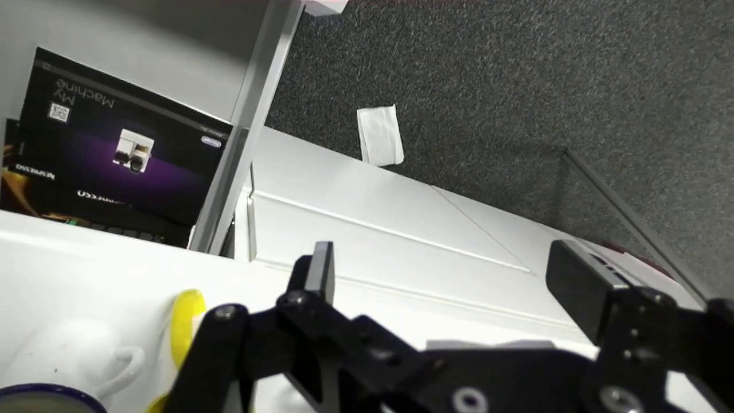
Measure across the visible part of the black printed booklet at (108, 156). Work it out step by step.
Real size ≈ 15.3 cm
Endpoints: (91, 200), (136, 86)
Size in the image = √((136 - 91)² + (200 - 86)²) = 123 px
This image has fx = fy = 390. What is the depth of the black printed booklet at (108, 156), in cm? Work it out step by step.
Distance from the camera = focal length × real size / size in the image = 390 × 15.3 / 123 = 48.5 cm
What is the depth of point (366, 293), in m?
0.441
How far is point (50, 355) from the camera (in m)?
0.298
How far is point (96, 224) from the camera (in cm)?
49.4
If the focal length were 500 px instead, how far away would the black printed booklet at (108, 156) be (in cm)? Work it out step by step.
Distance from the camera = focal length × real size / size in the image = 500 × 15.3 / 123 = 62.2 cm
